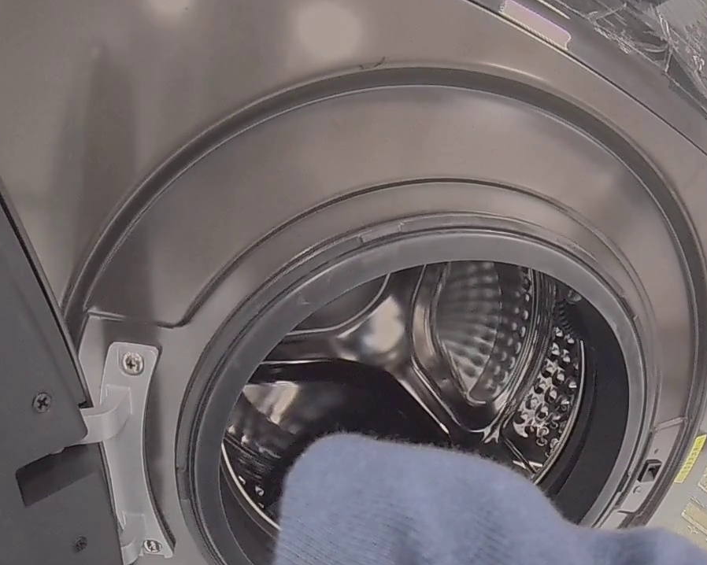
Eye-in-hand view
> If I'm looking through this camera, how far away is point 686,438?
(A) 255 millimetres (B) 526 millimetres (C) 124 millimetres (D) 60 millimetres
(A)
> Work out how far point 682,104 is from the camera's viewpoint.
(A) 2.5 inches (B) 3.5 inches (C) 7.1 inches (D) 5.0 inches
(C)
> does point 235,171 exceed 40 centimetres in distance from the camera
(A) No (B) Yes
(A)
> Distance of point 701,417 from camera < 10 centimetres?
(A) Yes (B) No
(B)
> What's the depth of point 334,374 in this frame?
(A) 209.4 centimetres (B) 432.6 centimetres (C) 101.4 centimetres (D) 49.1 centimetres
(D)
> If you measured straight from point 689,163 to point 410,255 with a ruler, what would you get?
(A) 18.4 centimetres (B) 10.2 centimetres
(A)
